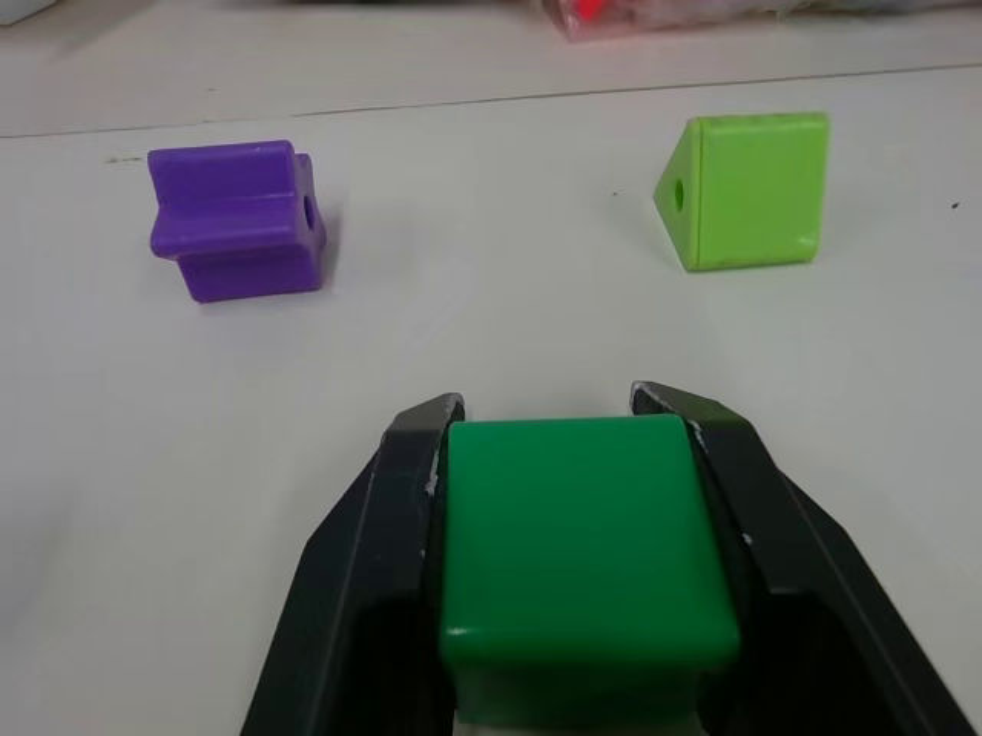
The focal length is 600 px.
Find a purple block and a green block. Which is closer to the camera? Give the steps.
Purple block: at (240, 226), depth ≈ 13.0 cm
Green block: at (588, 609), depth ≈ 5.8 cm
Compare the depths: 5.8 < 13.0
Closer: green block
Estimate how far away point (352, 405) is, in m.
0.12
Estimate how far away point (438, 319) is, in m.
0.14
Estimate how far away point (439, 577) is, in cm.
6.2
